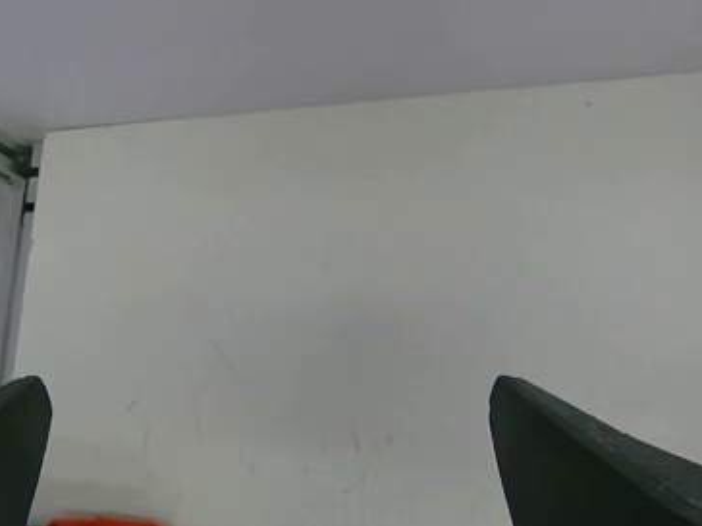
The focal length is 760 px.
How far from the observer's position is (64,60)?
0.477 m

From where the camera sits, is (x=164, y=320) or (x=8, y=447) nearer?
(x=8, y=447)

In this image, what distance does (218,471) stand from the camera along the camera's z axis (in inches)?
19.03

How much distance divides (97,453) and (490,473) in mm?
266

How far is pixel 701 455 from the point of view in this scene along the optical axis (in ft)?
1.377

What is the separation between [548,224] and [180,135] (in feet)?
0.885

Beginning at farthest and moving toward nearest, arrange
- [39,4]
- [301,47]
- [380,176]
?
1. [380,176]
2. [301,47]
3. [39,4]

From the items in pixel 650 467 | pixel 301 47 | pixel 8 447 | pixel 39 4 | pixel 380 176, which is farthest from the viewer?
pixel 380 176

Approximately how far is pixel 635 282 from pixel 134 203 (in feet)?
1.130

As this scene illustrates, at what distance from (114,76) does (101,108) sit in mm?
57

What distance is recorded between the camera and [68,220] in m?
0.565

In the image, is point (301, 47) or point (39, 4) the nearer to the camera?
point (39, 4)

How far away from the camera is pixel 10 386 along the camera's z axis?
13.1cm

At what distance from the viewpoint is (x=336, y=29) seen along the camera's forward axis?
44.4 centimetres

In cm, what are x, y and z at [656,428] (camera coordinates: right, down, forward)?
(16.7, 9.2, 42.8)

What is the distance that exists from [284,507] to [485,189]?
0.776 feet

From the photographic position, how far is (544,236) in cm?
47.3

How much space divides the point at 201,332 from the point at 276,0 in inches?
8.73

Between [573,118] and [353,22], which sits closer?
[353,22]

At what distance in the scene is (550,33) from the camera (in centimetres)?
44.5

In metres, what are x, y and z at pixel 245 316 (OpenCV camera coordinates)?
(-0.071, 0.037, 0.507)

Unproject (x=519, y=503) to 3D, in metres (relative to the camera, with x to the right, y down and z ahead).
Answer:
(0.030, 0.043, 0.135)

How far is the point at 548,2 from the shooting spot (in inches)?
16.39
